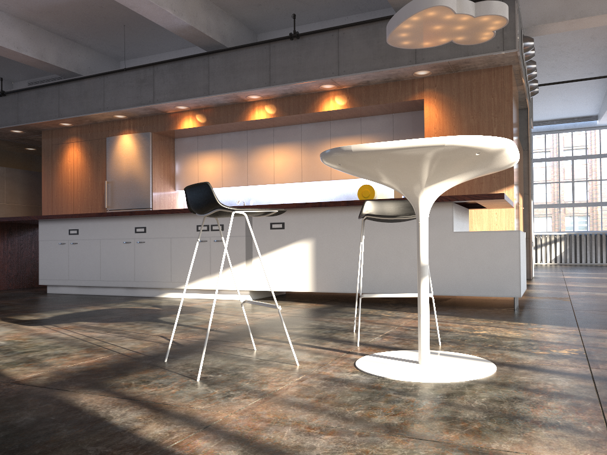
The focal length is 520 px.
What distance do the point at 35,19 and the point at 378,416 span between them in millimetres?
8509

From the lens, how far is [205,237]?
5.55 meters

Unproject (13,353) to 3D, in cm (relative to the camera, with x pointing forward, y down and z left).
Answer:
(275, 60, 163)

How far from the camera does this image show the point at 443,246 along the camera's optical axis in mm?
4551

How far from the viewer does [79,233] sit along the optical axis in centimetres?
627

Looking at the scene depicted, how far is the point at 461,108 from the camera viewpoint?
6.57 meters

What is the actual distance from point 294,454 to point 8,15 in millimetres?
8603

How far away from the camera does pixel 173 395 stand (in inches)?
75.8

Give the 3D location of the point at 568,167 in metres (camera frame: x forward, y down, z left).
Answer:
(14.52, -1.98, -6.70)

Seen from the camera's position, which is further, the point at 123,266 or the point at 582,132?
the point at 582,132

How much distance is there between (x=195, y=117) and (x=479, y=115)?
4.31 metres

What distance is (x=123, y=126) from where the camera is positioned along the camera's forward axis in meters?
8.80

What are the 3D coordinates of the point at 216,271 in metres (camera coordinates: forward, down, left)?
(5.49, 0.34, 1.14)

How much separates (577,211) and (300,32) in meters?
9.95

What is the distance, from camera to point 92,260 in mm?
6190

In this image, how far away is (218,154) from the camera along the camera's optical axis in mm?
8679

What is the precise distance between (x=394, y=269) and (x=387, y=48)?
314 centimetres

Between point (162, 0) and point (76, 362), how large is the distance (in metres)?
5.27

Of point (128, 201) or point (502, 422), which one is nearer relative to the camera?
point (502, 422)

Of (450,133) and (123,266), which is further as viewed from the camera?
(450,133)

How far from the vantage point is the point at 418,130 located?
735 centimetres

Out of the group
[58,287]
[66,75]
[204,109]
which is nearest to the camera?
[58,287]

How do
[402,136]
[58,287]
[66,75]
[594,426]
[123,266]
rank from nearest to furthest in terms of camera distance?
[594,426] → [123,266] → [58,287] → [402,136] → [66,75]
